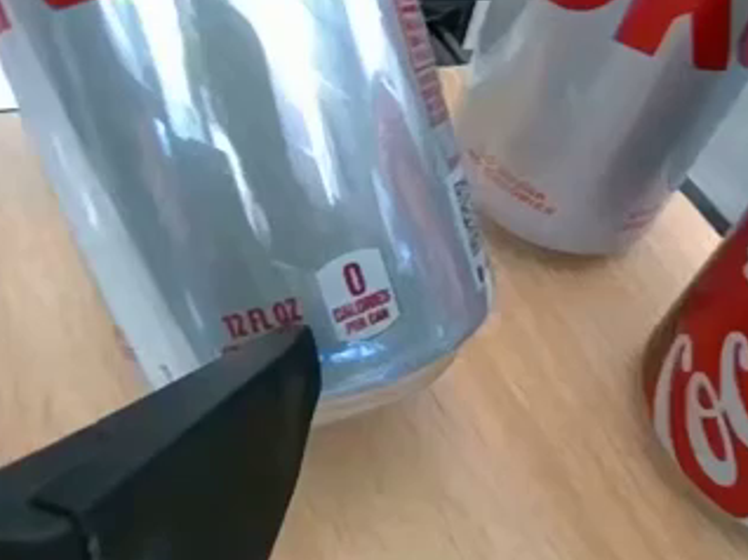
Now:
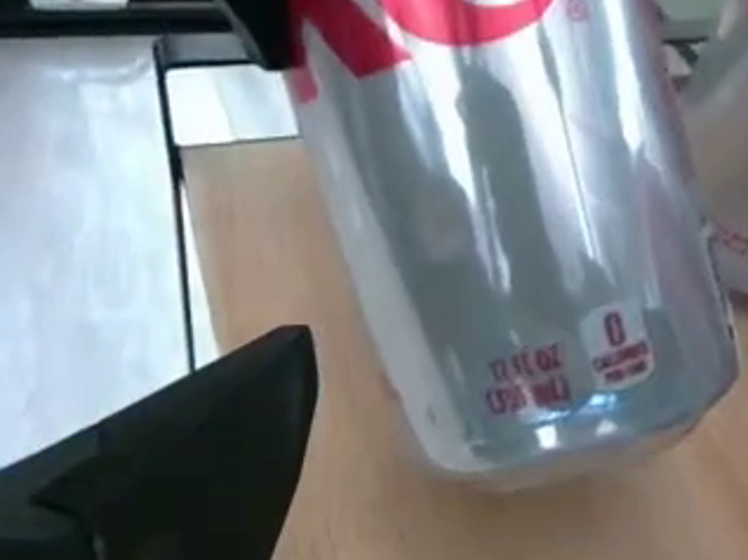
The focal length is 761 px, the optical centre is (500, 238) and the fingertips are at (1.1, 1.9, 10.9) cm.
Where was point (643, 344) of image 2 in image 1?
[385, 292]
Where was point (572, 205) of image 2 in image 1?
[308, 149]
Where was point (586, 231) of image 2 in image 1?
[323, 177]
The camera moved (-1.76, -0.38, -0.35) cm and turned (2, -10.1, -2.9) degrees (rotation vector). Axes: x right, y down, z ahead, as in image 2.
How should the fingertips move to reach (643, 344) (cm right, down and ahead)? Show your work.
In image 1: (385, 292)
Lens distortion: small
With the camera's turn undone = (385, 292) rotated by (-2, 10.1, 2.9) degrees = (517, 316)
Parallax in x = 517 - 643 = -126 px
Pixels from centre = 517 - 500 = 17 px
Depth = (focal length * move right - pixels from centre * move ahead) / parallax = (761 * (-1.76) - 17 * (-0.35)) / (-126) = (-1339.36 - (-5.95)) / (-126) = -1333.41 / (-126) = 10.6 cm
Right of the camera = (x - centre x) * depth / focal length = (643 - 500) * 10.6 / 761 = 2.0 cm
Down from the camera = (y - centre y) * depth / focal length = (344 - 238) * 10.6 / 761 = 1.5 cm
Offset = (right, down, depth) - fingertips = (2.0, 1.5, 10.6) - (1.1, 1.9, 10.9) = (0.9, -0.4, -0.3) cm
Is that point where the fingertips would close? yes
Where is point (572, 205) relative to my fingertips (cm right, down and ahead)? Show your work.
In image 1: (308, 149)
Lens distortion: small
With the camera's turn undone = (308, 149) rotated by (-2, 10.1, 2.9) degrees = (450, 172)
Parallax in x = 450 - 572 = -122 px
Pixels from centre = 450 - 500 = -50 px
Depth = (focal length * move right - pixels from centre * move ahead) / parallax = (761 * (-1.76) - (-50) * (-0.35)) / (-122) = (-1339.36 - 17.5) / (-122) = -1356.86 / (-122) = 11.1 cm
Right of the camera = (x - centre x) * depth / focal length = (572 - 500) * 11.1 / 761 = 1.1 cm
Down from the camera = (y - centre y) * depth / focal length = (205 - 238) * 11.1 / 761 = -0.5 cm
Offset = (right, down, depth) - fingertips = (1.1, -0.5, 11.1) - (1.1, 1.9, 10.9) = (0.0, -2.4, 0.2) cm
Is that point where the fingertips would close? no
